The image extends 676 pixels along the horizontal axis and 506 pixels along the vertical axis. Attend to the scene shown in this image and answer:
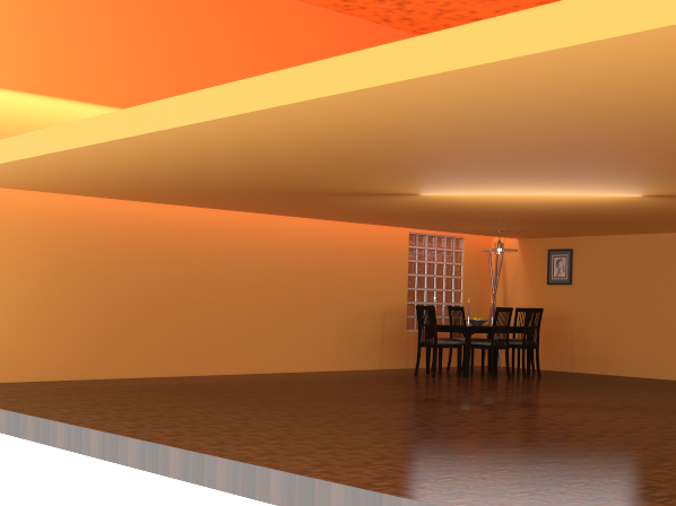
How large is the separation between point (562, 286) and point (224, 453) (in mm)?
8623

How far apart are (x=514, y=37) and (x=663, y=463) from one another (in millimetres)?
2594

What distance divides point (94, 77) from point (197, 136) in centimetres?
439

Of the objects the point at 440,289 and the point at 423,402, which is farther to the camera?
the point at 440,289

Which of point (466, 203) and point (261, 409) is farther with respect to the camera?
point (466, 203)

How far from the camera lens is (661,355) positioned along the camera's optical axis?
11.9m

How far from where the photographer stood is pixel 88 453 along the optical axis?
5.90 m

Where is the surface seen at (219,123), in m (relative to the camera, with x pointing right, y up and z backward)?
(-0.62, 0.67, -5.26)

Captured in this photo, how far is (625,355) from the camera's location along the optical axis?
12.3 m

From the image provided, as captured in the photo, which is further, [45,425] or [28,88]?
[28,88]

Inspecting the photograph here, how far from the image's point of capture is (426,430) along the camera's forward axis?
20.7 feet

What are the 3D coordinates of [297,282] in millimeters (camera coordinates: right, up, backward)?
(-456, -341, -11377)

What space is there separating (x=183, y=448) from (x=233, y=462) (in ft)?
1.46

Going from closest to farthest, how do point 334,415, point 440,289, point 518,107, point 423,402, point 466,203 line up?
point 518,107 → point 334,415 → point 423,402 → point 466,203 → point 440,289

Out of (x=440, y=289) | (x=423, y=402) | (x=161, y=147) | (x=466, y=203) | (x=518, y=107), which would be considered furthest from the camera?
(x=440, y=289)

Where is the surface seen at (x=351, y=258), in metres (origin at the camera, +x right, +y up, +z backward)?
(0.15, -0.06, -11.97)

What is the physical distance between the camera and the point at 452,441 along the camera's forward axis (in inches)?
231

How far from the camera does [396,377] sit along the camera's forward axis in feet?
35.9

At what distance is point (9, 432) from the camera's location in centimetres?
668

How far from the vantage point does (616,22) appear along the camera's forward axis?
3501 mm

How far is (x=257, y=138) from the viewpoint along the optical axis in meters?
5.70

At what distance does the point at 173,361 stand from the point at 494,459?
5556mm

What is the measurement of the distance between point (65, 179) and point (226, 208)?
242cm
